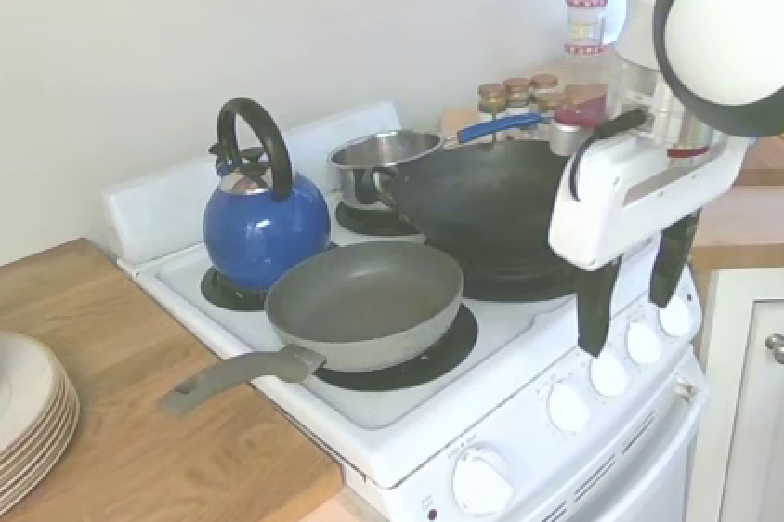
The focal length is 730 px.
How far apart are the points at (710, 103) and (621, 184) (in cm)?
11.9
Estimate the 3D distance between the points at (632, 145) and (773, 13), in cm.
16.1
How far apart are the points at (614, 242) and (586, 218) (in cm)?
3.7
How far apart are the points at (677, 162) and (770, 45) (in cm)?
19.8
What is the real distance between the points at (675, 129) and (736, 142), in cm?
11.8
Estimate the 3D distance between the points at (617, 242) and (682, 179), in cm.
7.6
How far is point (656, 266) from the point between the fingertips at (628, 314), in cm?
4.9
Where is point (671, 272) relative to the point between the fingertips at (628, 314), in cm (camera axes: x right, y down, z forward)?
3.7, -3.4, 0.6
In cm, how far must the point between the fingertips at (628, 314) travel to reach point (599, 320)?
5.5
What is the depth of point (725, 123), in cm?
37.0
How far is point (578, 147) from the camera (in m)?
0.453
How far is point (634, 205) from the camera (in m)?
0.489
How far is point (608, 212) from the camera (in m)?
0.469
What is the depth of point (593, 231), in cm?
46.7
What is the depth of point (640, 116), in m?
0.479
